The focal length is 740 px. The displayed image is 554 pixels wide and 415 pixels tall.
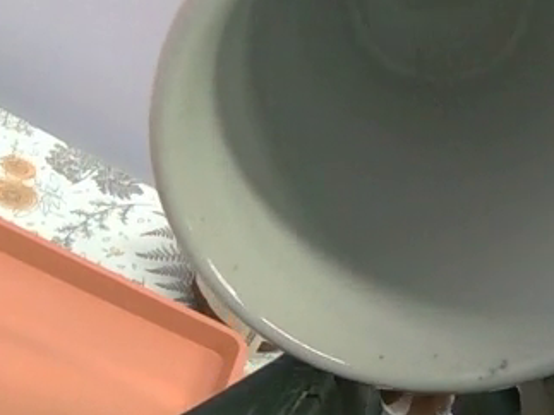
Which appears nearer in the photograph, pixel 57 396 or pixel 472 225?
pixel 472 225

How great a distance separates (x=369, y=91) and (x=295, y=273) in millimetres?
43

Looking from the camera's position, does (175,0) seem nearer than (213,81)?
No

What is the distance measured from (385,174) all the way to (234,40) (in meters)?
0.04

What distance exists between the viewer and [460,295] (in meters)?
0.10

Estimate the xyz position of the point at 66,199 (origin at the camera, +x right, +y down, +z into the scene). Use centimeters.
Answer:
(-17.9, -0.6, 70.8)

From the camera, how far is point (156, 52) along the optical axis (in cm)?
79.8

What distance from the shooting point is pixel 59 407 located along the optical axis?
1.682 ft

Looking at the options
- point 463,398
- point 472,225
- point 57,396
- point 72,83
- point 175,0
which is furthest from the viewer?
point 72,83

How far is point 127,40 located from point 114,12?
1.12 inches

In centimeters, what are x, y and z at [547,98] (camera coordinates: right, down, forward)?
(4.4, -1.8, 11.6)

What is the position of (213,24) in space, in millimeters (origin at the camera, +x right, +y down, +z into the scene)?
(-6, -20, 84)

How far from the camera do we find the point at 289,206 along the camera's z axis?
110 mm

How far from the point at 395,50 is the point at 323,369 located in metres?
0.06

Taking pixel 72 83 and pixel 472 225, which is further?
pixel 72 83

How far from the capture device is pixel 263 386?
0.10 m

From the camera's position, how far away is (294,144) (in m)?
0.12

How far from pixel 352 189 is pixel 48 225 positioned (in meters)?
0.59

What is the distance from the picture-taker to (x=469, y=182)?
0.12 metres

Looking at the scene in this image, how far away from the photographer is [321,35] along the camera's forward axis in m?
0.12

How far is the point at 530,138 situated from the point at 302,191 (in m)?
0.04

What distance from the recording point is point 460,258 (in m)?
0.11

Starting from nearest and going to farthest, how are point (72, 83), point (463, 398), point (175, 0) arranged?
point (463, 398)
point (175, 0)
point (72, 83)
